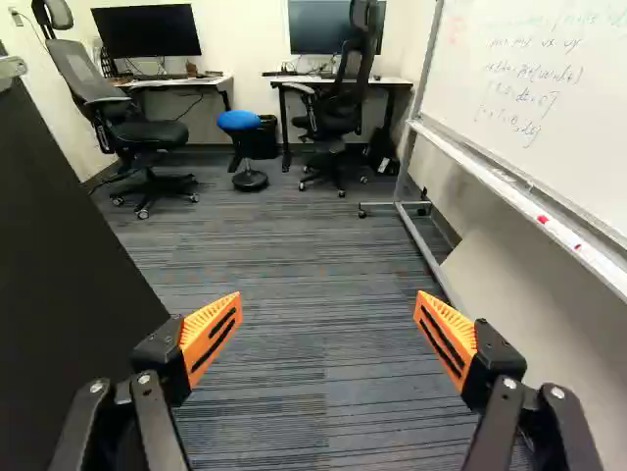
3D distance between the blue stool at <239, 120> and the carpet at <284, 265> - 1.1 meters
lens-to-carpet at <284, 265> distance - 1.4 meters
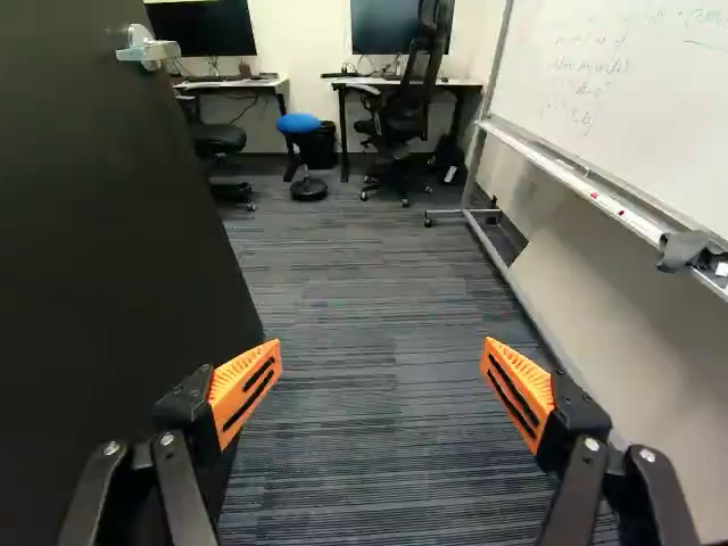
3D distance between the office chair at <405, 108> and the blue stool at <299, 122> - 0.8 meters
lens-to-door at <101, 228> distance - 0.4 meters
